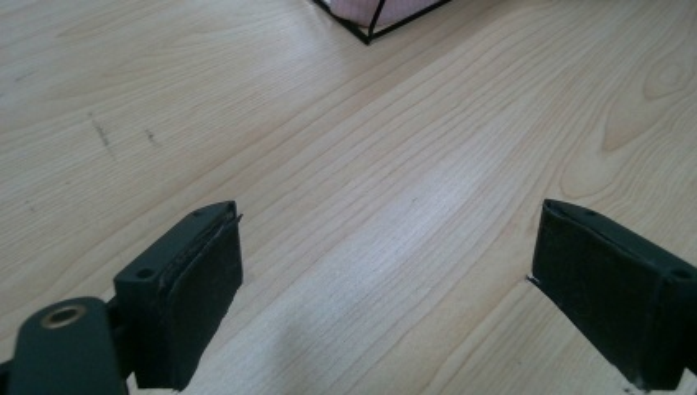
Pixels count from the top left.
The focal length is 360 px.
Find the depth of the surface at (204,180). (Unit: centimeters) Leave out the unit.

17.9

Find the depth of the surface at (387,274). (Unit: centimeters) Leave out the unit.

15.6

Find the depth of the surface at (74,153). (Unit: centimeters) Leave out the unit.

18.6

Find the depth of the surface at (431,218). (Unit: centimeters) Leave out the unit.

17.0

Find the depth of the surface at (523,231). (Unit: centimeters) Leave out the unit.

16.7

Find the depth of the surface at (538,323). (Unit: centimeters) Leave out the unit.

14.7

